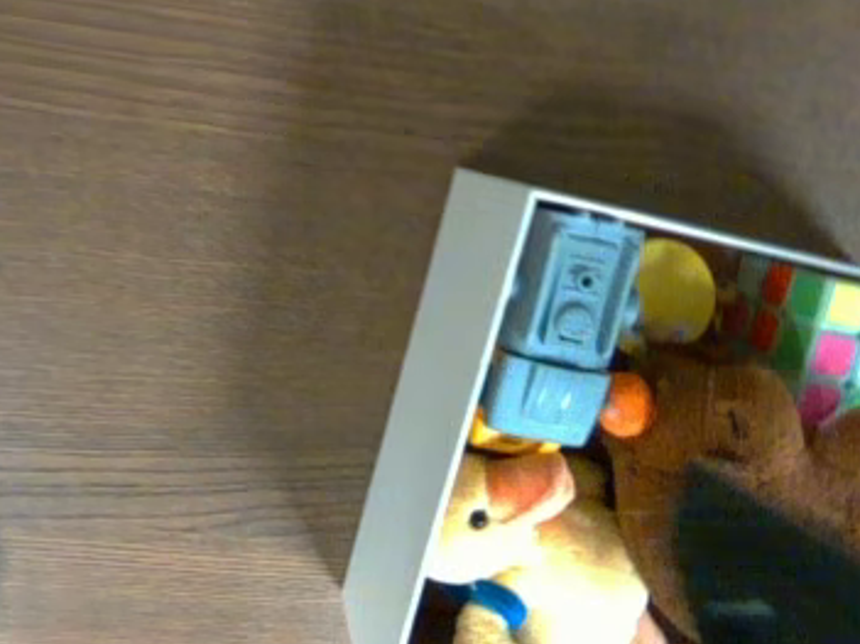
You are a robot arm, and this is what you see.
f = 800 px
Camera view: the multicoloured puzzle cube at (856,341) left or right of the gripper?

Aligning the TCP with the multicoloured puzzle cube at (856,341) requires a shift to the right.

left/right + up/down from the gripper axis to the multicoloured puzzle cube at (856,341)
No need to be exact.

To line the gripper up with the multicoloured puzzle cube at (856,341) in its own frame, it should move 19 centimeters to the right and 9 centimeters down.

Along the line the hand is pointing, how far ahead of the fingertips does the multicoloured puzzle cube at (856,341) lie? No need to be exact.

Along the tool axis, the multicoloured puzzle cube at (856,341) sits beyond the tool tip by 17 centimeters.

